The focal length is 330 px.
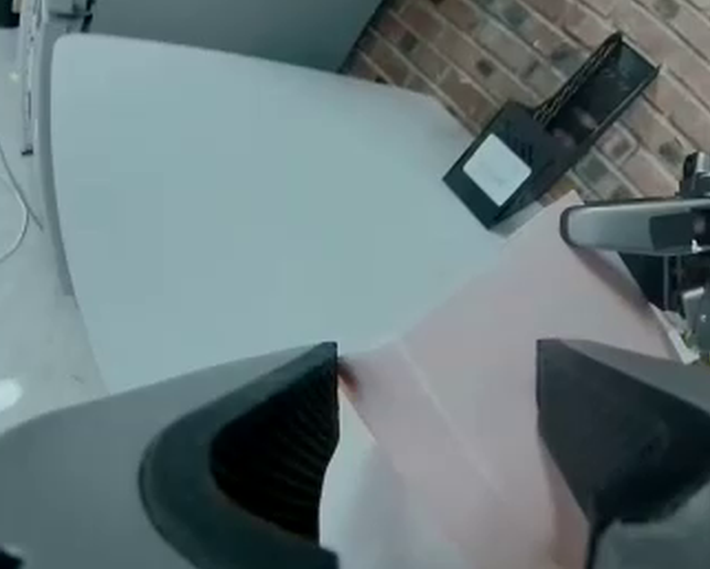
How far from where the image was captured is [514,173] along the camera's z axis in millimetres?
311

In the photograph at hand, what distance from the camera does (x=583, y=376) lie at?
0.231ft

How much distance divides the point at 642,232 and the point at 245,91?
337 mm

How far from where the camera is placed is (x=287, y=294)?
0.202 meters

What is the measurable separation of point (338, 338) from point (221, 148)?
156 millimetres

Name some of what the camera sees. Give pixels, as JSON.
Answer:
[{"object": "folder", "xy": [461, 510]}]

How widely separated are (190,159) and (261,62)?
18.3cm

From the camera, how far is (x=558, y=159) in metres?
0.279

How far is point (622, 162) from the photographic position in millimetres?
404

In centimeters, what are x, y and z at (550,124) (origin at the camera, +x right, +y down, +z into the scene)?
(32.4, -25.7, 44.7)

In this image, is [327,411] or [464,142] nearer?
[327,411]

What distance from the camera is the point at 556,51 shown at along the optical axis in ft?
1.298

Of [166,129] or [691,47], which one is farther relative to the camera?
[691,47]

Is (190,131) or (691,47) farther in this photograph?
(691,47)

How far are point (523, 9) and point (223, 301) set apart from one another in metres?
0.633

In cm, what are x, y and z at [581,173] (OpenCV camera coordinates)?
(38.2, -17.3, 45.8)

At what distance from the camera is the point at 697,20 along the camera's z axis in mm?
224

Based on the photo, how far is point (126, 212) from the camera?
17.1 centimetres
